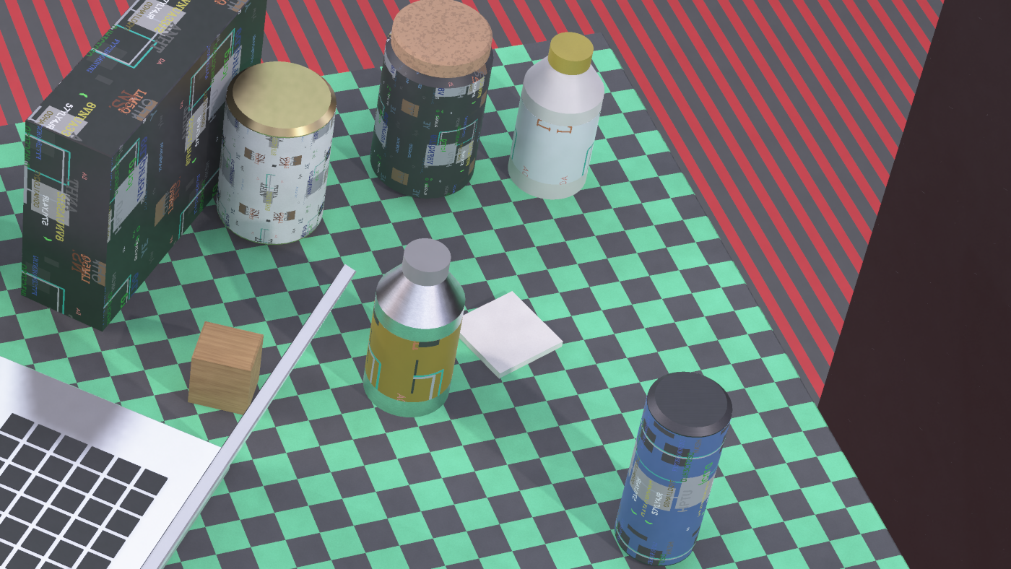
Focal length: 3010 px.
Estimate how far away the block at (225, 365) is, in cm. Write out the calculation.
True size: about 5.4 cm
Edge pixels: (216, 408), (234, 328)
Apparent size = sqrt((234 - 216)^2 + (408 - 328)^2) = 82 px
Distance = focal length * true size / apparent size = 3010 * 5.4 / 82 = 198.2 cm
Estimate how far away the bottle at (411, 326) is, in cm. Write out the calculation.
True size: about 5.7 cm
Edge pixels: (372, 320), (459, 334)
Apparent size = sqrt((459 - 372)^2 + (334 - 320)^2) = 88 px
Distance = focal length * true size / apparent size = 3010 * 5.7 / 88 = 195.0 cm
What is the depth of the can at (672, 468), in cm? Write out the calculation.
True size: about 5.3 cm
Edge pixels: (631, 458), (714, 479)
Apparent size = sqrt((714 - 631)^2 + (479 - 458)^2) = 86 px
Distance = focal length * true size / apparent size = 3010 * 5.3 / 86 = 185.5 cm
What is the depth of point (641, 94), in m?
3.651
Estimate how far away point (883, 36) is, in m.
3.787
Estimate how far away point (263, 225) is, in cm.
205.1
